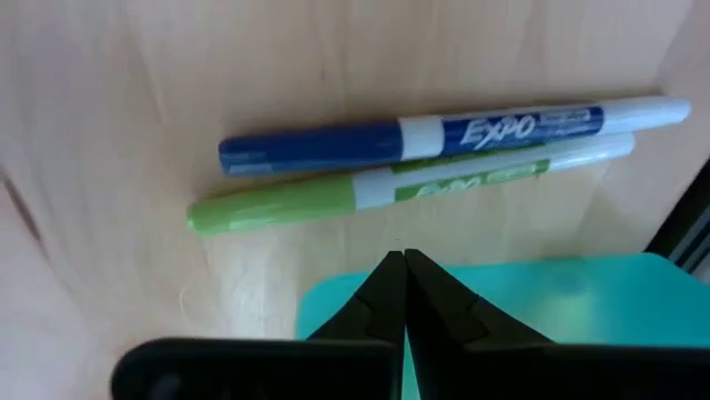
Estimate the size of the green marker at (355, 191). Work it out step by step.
Actual size: about 13.9 cm
Edge pixels: (188, 220), (634, 143)
Apparent size = sqrt((634 - 188)^2 + (220 - 143)^2) = 453 px
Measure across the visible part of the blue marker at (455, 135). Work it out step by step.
Actual size: about 1.0 cm
Edge pixels: (453, 115), (457, 153)
Apparent size = sqrt((457 - 453)^2 + (153 - 115)^2) = 38 px
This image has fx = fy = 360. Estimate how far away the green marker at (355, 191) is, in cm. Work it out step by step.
Distance = focal length * actual size / apparent size = 360 * 13.9 / 453 = 11.0 cm
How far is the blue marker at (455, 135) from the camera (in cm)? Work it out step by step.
Distance = focal length * actual size / apparent size = 360 * 1.0 / 38 = 9.5 cm
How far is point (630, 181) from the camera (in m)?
0.134
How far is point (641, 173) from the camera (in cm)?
13.3
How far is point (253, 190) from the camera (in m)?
0.104
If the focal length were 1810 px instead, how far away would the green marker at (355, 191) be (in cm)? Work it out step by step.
Distance = focal length * actual size / apparent size = 1810 * 13.9 / 453 = 55.5 cm
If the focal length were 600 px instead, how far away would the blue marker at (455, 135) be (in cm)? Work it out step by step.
Distance = focal length * actual size / apparent size = 600 * 1.0 / 38 = 15.8 cm
